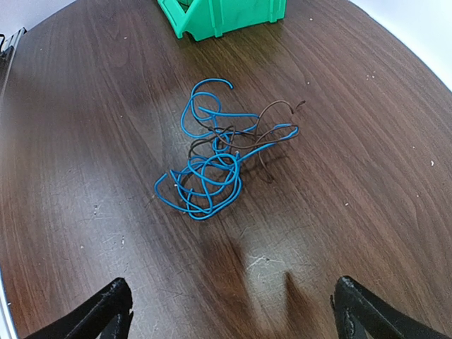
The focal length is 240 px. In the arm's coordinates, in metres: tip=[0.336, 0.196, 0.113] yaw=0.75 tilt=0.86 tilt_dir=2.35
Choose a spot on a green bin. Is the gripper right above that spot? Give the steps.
Green bin: pixel (206, 19)
Where the gripper would land: (237, 286)
Offset right in the picture ≈ -0.031 m
Offset up in the picture ≈ 0.303 m
Picture right, in the arm's axes = (cos(yaw), sin(yaw)) = (cos(0.75), sin(0.75)) = (0.732, 0.682)
Picture up, in the arm's axes = (-sin(yaw), cos(yaw)) = (-0.682, 0.732)
Move = offset right × picture right + offset up × picture up = -0.031 × (0.732, 0.682) + 0.303 × (-0.682, 0.732) = (-0.229, 0.201) m
New position = tip + move = (0.336, 0.196) + (-0.229, 0.201) = (0.107, 0.397) m
Length of the move = √((-0.229)² + 0.201²) = 0.305 m
Lined up (within 0.02 m)? 0.305 ≥ 0.02, so no
